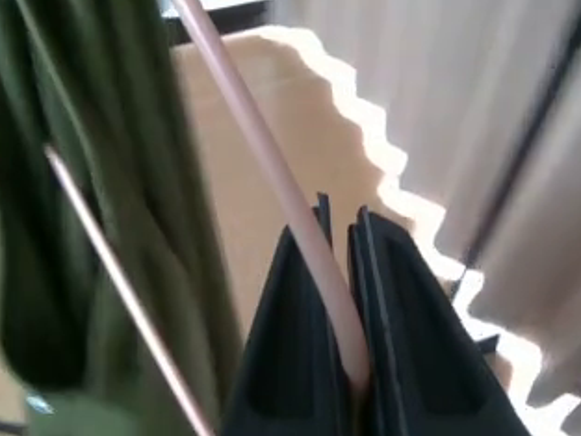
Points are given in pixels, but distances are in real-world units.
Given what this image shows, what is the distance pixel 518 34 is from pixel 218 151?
831 mm

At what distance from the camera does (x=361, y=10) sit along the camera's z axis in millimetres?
1246

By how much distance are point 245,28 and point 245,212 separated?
717 millimetres

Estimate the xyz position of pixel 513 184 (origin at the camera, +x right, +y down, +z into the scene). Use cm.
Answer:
(37.6, -5.5, 100.5)

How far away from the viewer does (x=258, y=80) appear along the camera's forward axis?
175.4 centimetres

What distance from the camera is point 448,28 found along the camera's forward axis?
988 mm

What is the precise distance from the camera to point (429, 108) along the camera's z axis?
3.742ft

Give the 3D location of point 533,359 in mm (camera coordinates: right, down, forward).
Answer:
(451, 261, 1083)

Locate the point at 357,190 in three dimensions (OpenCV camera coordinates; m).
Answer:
(0.167, -0.067, 1.480)

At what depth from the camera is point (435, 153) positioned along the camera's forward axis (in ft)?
4.04

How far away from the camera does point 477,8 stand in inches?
37.05

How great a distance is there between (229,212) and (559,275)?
745 millimetres

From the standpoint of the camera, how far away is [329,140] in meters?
1.57

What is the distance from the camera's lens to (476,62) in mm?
1024

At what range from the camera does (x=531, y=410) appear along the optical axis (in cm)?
104.4
